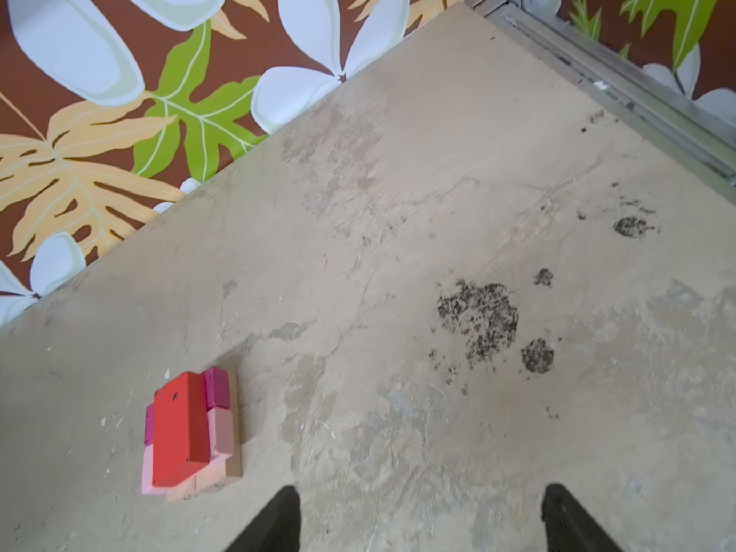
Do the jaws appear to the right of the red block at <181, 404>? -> Yes
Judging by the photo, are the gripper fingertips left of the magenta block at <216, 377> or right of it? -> Right
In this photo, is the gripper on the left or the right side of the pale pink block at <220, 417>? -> Right
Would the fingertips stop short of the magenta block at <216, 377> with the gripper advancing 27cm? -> No
